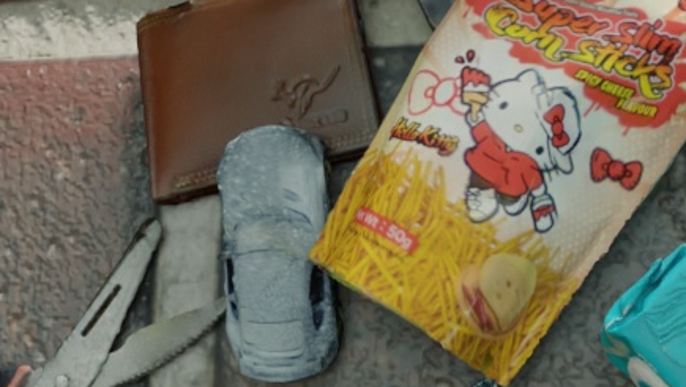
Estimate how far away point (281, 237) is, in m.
0.668
